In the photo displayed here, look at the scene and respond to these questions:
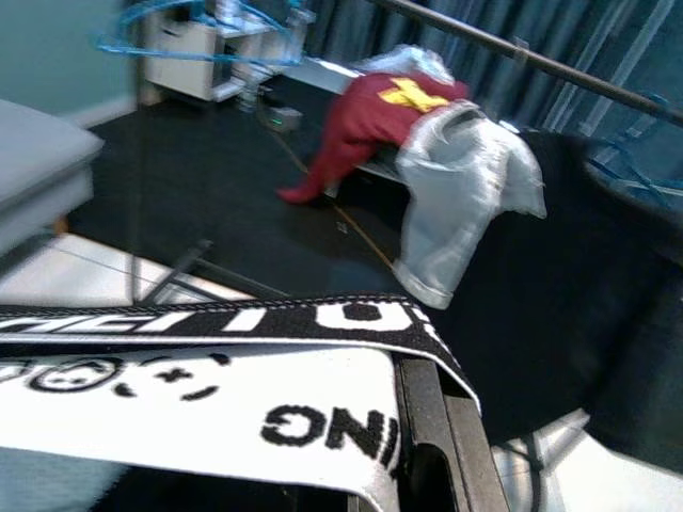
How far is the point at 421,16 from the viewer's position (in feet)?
1.850

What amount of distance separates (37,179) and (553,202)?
3.631 feet

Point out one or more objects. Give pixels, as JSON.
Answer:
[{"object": "band", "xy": [213, 395]}]

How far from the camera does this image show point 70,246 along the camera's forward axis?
1.302 m

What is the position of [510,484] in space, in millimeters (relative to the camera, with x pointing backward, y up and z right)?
(-1076, -602, 427)

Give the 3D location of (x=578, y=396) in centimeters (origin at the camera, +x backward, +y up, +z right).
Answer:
(-62.2, -21.9, 34.6)

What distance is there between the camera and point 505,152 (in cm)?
54.1

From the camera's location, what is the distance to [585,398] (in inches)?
24.39

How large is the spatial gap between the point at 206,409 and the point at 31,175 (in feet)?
3.841

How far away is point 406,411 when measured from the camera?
76mm

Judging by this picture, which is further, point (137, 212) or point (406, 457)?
point (137, 212)

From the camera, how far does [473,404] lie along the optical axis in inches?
3.07

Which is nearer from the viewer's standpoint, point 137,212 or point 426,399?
point 426,399

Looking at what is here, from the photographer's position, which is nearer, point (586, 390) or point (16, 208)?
point (586, 390)

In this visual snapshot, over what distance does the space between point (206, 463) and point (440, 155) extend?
57.1cm

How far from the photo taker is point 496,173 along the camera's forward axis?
53.8 centimetres

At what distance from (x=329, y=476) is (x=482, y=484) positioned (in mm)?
25

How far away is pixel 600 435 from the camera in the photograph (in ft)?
1.983
